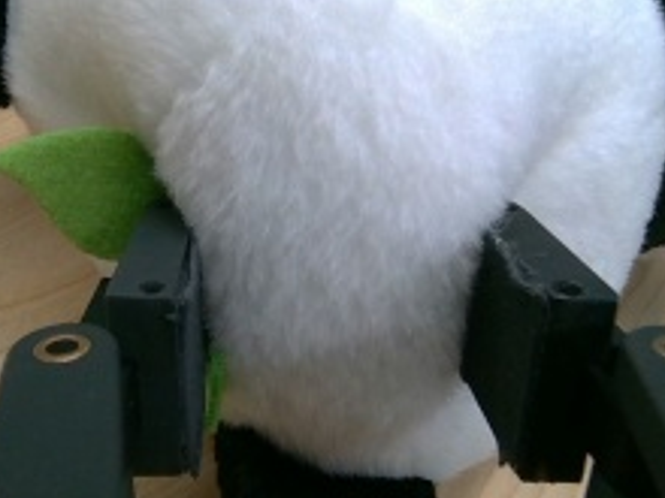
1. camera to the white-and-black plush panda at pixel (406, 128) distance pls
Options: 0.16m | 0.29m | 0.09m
0.09m
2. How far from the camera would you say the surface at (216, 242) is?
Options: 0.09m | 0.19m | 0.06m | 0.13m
0.09m
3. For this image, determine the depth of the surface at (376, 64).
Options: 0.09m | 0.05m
0.09m
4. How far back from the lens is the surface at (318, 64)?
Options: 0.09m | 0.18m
0.09m
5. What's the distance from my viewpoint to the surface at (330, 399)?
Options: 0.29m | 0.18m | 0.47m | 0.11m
0.11m
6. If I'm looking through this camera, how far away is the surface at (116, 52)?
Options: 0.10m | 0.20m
0.10m
